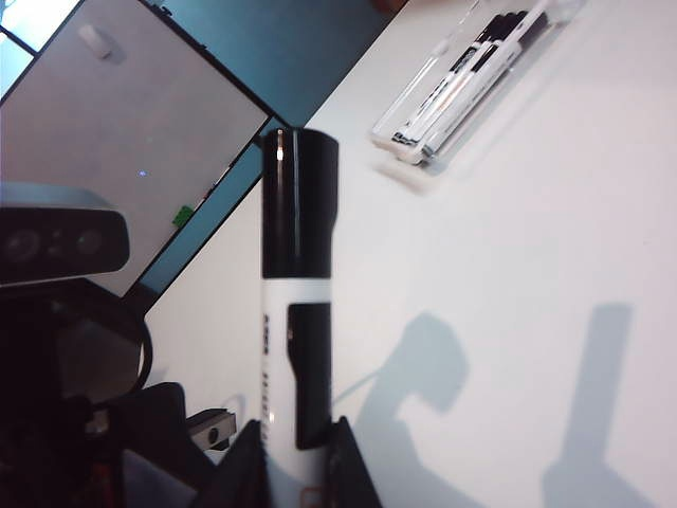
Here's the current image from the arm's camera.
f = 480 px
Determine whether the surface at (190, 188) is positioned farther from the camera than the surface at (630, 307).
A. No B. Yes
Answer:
B
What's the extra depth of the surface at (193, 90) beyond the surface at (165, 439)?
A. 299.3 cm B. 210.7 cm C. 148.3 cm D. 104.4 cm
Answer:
B
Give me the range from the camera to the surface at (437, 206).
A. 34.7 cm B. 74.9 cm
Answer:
A
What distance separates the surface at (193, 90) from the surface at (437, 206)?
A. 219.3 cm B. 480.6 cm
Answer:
A
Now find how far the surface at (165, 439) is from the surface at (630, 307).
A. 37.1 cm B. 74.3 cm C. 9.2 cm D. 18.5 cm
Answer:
D
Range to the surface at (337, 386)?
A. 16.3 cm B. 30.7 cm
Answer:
B
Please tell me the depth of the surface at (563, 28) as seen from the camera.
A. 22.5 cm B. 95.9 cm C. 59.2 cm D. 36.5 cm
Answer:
D
